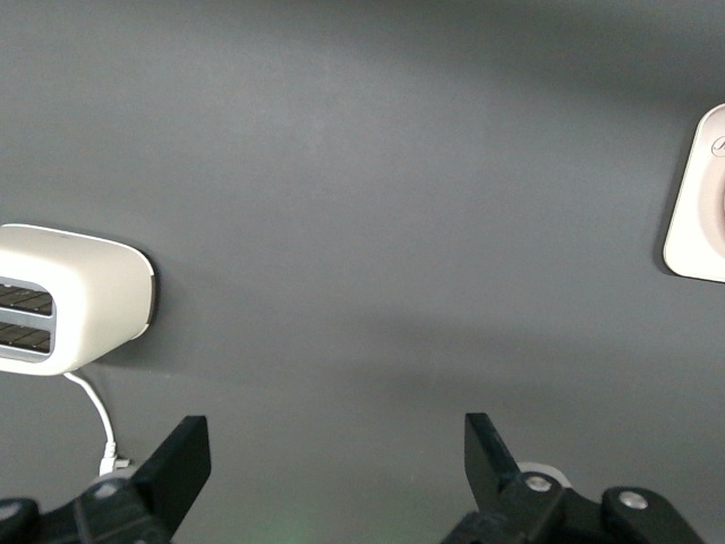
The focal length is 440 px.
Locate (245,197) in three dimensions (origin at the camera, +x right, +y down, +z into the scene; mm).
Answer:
(-160, -105, 582)

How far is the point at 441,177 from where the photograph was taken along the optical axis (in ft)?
1.879

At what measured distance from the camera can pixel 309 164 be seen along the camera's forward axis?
57.3cm

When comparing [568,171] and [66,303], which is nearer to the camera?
[66,303]

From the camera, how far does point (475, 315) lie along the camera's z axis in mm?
605

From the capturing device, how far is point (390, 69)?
550mm

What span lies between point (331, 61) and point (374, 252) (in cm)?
24.7

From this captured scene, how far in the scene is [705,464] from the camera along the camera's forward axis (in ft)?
2.088

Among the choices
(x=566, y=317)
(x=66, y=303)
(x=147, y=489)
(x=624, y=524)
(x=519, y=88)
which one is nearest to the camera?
(x=624, y=524)

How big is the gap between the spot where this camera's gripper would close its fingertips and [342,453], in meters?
0.522

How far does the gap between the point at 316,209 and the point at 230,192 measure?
4.58 inches

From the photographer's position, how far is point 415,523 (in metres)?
0.665

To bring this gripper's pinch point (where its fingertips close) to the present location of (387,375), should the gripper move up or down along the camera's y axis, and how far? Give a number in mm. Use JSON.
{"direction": "down", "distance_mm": 78}

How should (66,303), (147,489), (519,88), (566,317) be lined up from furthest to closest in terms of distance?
(566,317) > (519,88) > (66,303) > (147,489)

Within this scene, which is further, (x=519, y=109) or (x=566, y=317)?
(x=566, y=317)

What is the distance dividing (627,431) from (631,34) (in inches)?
21.01

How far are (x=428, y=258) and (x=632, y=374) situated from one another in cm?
33.6

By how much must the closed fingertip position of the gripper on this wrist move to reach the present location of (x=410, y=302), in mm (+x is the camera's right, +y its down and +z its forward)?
(72, -28, 439)

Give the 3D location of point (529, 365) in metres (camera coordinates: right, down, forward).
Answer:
(0.231, 0.125, 0.617)

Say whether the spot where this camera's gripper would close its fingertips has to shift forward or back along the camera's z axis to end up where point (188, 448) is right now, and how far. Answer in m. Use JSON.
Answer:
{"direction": "back", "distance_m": 0.029}

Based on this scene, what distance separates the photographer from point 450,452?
0.643 meters

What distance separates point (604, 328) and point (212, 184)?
569mm

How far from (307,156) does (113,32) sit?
0.286 m

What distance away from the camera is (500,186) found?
0.574 meters

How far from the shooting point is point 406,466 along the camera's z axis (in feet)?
2.128

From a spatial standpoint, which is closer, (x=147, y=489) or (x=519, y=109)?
(x=147, y=489)

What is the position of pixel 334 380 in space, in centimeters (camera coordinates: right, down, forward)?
(-4.5, 14.7, 62.6)
